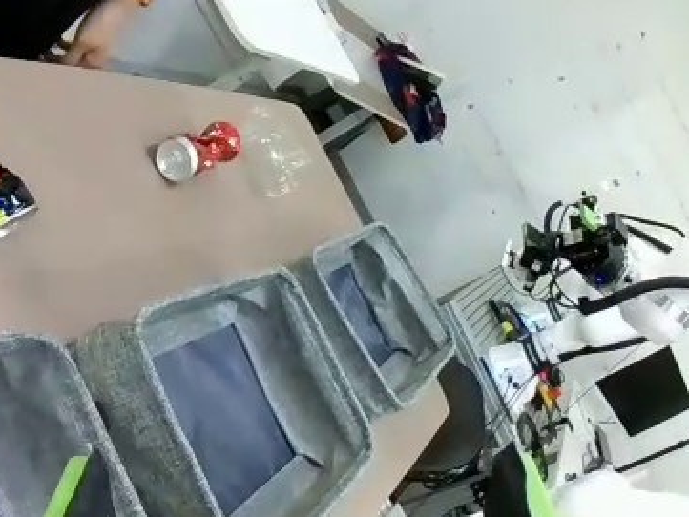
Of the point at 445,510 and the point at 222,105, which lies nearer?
the point at 222,105

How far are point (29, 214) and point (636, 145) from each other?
3.328m

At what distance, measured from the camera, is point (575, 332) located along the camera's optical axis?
209.1cm

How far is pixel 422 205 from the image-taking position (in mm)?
3728

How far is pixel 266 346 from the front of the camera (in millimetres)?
720

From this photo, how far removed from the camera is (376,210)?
3826 mm

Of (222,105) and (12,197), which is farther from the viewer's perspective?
(222,105)

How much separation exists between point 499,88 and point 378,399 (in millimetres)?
3029

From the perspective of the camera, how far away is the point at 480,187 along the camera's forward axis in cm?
360.5

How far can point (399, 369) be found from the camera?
3.288 ft

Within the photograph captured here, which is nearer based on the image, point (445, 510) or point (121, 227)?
point (121, 227)

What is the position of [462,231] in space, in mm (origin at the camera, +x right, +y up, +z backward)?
(634, 144, -3657)

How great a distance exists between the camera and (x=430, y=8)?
357.9 centimetres

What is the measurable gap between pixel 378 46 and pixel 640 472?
2.438 meters

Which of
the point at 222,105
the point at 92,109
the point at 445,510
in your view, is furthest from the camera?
the point at 445,510

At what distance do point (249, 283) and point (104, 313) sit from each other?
5.81 inches

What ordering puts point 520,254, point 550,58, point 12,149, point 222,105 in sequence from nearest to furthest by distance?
1. point 12,149
2. point 222,105
3. point 520,254
4. point 550,58

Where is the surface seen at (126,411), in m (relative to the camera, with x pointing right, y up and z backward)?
(-0.152, -0.108, -0.462)

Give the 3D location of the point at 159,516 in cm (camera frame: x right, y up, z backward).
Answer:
(-13.2, -18.8, -46.6)

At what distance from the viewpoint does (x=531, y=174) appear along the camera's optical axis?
3.495 m

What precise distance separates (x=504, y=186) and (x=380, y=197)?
0.693 meters

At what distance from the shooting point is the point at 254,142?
972 mm

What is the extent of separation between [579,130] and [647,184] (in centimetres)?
44.3
